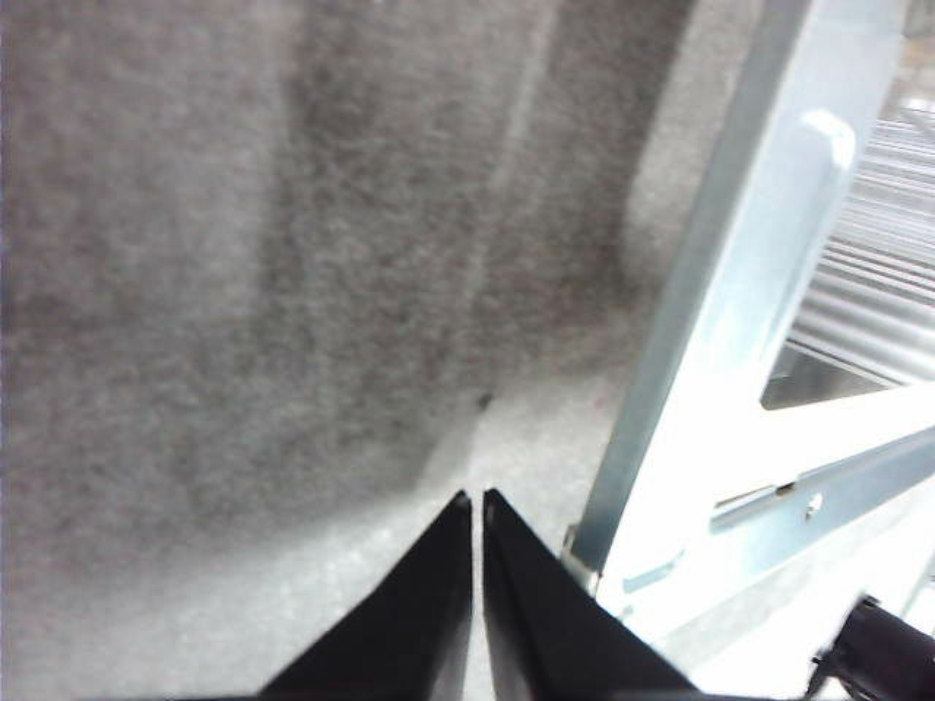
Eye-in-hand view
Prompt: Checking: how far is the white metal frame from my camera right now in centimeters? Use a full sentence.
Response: The white metal frame appears at a camera distance of 9.7 cm.

